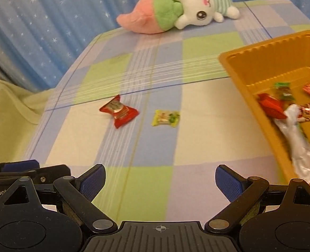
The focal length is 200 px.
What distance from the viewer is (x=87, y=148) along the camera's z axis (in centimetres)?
37.0

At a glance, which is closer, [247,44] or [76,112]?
[247,44]

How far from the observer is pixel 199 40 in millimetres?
456

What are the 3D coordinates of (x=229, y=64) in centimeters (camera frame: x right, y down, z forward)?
(11.1, -9.1, 27.2)

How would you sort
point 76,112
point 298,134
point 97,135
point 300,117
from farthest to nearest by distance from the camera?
1. point 76,112
2. point 97,135
3. point 300,117
4. point 298,134

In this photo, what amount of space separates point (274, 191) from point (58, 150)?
422mm

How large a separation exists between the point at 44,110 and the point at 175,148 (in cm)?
45.1

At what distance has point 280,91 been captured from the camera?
0.266 meters

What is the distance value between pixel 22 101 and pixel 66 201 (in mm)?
1408

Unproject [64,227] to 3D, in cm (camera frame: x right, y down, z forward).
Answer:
(-2.9, 3.3, 5.3)

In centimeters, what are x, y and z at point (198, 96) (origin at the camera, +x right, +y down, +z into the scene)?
(7.7, -5.3, 34.8)

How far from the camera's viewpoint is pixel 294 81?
0.926 ft

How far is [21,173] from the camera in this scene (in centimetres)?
14.9

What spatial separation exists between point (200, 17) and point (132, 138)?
1.231ft

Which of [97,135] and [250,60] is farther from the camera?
[97,135]

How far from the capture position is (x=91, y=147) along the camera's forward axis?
1.206 feet

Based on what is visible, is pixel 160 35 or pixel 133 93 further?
pixel 160 35

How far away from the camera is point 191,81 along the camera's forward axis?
37.6 centimetres

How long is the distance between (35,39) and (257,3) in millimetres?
1125

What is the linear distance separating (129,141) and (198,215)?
0.569ft

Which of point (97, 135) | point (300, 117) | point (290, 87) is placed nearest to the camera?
point (300, 117)

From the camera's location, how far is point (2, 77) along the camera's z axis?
1.088 m

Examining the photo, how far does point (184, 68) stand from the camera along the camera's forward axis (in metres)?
0.408
